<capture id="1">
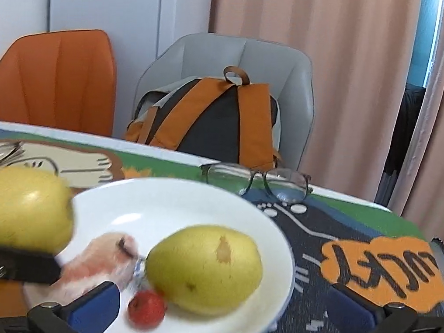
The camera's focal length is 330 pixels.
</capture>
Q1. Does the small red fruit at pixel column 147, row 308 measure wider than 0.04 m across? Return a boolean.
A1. false

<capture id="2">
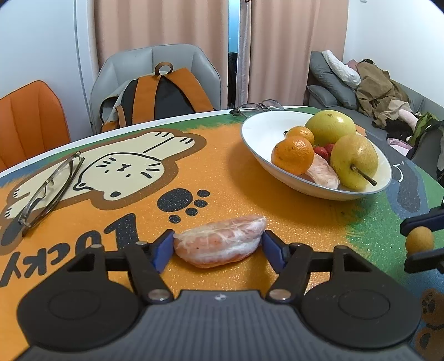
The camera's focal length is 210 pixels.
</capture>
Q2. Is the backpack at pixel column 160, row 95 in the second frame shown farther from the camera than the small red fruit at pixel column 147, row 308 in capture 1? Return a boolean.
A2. true

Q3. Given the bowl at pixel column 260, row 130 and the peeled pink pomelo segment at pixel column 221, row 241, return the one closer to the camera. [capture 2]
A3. the peeled pink pomelo segment

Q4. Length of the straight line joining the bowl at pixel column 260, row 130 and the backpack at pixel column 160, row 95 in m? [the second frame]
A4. 0.431 m

